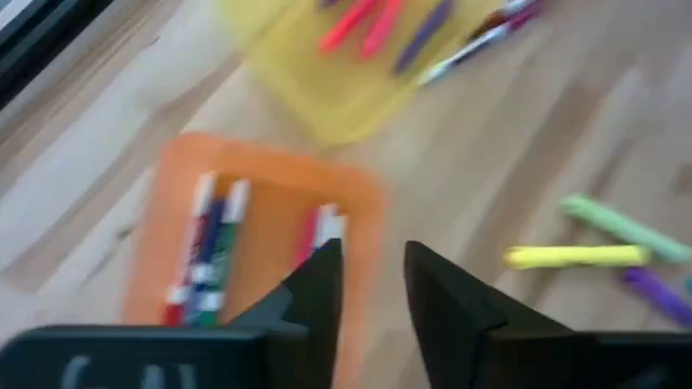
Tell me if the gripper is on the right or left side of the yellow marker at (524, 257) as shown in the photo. Left
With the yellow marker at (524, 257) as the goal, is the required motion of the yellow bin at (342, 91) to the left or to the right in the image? Right
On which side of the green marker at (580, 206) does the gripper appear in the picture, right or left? Left
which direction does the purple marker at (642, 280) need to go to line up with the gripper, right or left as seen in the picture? Left
